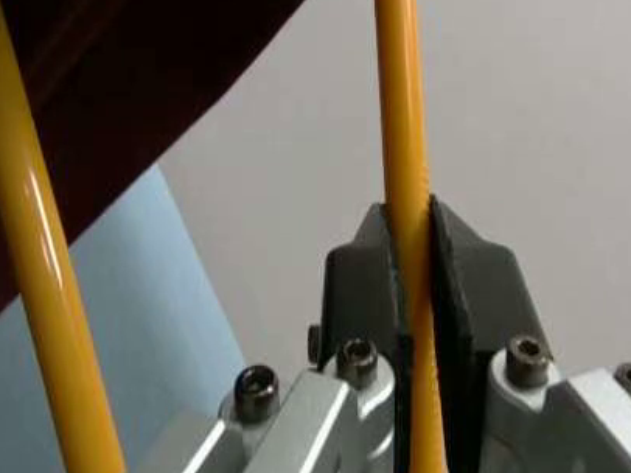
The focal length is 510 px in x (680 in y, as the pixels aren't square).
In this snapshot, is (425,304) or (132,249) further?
(132,249)

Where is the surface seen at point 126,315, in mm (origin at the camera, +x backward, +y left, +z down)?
(-451, 162, 51)

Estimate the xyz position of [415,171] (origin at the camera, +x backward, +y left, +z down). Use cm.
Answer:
(-12.3, -2.5, -1.2)

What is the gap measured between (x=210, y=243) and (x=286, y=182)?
100 millimetres

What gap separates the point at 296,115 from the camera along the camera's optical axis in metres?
0.596

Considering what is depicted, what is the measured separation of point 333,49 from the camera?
0.600 meters

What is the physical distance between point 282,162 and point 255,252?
84 millimetres

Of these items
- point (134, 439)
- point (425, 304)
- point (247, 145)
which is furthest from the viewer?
point (247, 145)

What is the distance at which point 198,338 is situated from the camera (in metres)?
0.472

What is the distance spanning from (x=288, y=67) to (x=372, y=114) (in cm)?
10.8

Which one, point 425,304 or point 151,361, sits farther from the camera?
point 151,361

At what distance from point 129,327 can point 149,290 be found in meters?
0.030

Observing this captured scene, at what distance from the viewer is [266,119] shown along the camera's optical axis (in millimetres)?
597

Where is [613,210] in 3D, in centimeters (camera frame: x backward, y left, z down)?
(-52.4, -32.8, -2.1)

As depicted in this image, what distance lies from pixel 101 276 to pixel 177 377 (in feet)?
0.305

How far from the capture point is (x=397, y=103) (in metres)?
0.126

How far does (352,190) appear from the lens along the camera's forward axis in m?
0.581

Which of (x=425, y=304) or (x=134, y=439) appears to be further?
(x=134, y=439)

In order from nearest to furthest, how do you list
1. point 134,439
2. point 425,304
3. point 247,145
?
point 425,304
point 134,439
point 247,145

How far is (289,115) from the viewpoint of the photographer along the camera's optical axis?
1.957 feet

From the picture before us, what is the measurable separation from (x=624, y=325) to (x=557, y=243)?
9.9cm

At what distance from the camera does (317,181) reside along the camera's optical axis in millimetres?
585

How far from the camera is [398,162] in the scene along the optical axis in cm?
12.4
